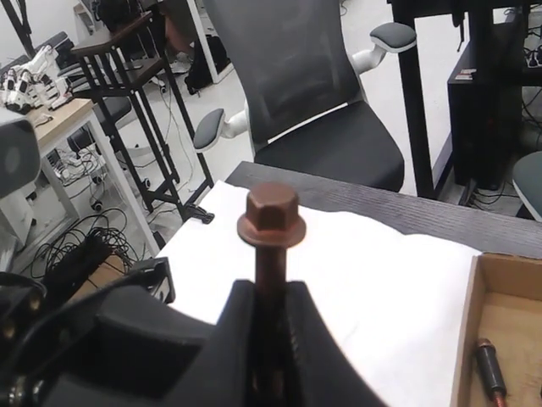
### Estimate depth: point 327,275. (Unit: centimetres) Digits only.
48.8

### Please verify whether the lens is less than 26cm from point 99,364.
yes

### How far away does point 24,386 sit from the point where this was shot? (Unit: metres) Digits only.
0.120

